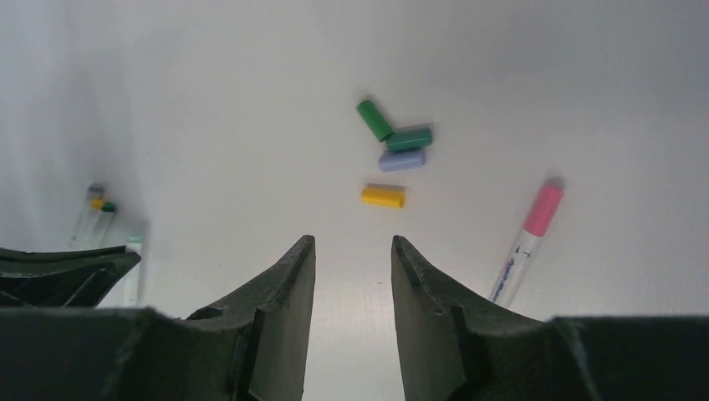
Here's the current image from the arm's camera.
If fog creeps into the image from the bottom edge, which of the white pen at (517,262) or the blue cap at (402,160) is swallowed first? The white pen.
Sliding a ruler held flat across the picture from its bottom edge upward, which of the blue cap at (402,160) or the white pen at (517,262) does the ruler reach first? The white pen.
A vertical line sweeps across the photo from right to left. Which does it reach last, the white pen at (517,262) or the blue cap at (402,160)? The blue cap.
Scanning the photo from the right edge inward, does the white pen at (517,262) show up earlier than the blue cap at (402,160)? Yes.
